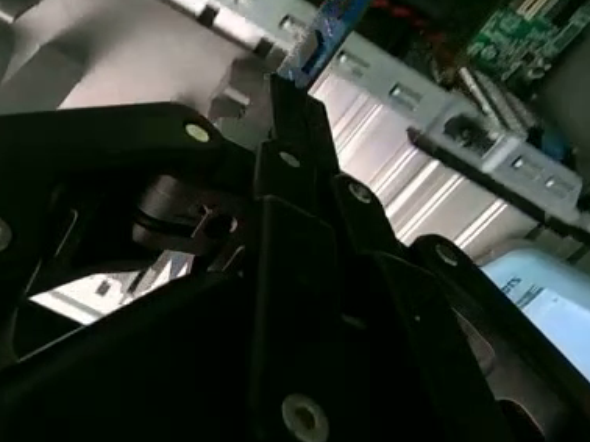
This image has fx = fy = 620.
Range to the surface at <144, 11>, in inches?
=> 14.1 in.
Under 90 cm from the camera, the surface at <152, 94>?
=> Yes.
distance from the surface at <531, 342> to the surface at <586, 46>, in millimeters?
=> 294 mm.
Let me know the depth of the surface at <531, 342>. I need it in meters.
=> 0.114 m.
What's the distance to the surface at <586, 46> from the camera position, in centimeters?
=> 35.2 cm.
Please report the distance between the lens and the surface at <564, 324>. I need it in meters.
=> 0.488 m.
